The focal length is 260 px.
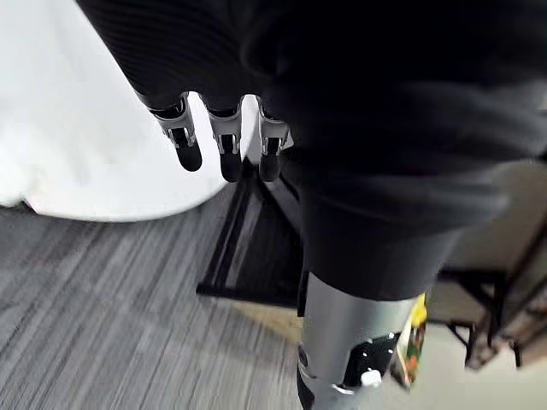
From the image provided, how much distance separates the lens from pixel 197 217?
0.830 metres

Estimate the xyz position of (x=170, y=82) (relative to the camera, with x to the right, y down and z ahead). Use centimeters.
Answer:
(-3.5, -4.2, 8.3)

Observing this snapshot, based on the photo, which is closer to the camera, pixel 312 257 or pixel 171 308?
pixel 312 257

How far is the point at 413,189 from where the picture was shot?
2.00 inches

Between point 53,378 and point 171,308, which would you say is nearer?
point 53,378

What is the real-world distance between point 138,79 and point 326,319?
0.095 meters

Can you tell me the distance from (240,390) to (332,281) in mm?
1148

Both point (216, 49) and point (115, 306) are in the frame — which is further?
point (115, 306)

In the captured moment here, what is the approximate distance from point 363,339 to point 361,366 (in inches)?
0.42

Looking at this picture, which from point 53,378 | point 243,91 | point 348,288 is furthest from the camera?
point 53,378

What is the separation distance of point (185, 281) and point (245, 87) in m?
0.788

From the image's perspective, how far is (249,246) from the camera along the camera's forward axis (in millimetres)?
1035

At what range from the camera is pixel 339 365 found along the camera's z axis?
75 mm

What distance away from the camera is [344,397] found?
7.9cm

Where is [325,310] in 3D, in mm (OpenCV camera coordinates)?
(12, 26, 70)

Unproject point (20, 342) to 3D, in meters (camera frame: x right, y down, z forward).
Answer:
(-0.465, 0.232, 0.459)

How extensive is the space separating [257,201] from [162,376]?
2.192ft

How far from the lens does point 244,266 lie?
1.001m

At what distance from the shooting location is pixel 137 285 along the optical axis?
656 millimetres

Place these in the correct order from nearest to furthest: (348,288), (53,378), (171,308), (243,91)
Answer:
(348,288), (243,91), (53,378), (171,308)

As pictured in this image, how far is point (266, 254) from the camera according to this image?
3.713 feet

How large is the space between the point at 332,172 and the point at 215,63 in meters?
0.047

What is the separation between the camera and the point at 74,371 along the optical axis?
1.741ft
